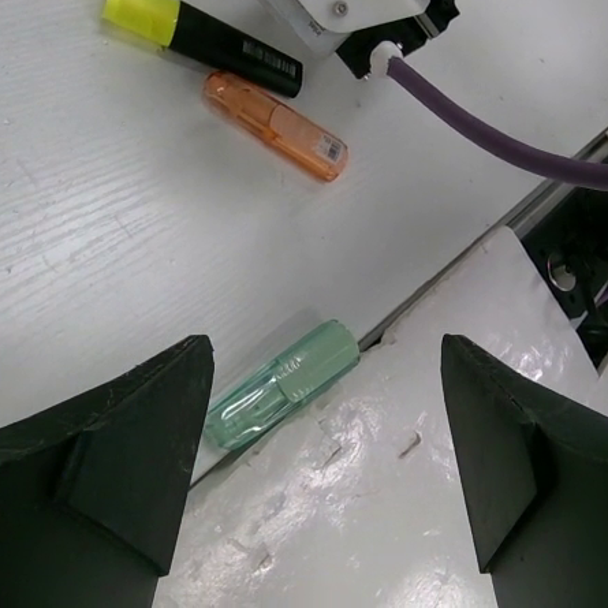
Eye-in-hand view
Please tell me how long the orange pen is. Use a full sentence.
The true length of the orange pen, not its pixel size, is 8.4 cm.

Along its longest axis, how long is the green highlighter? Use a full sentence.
In the real world, the longest dimension of the green highlighter is about 8.4 cm.

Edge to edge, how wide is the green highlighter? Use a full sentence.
The green highlighter is roughly 2.3 cm across.

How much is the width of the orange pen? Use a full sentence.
The width of the orange pen is 2.3 cm.

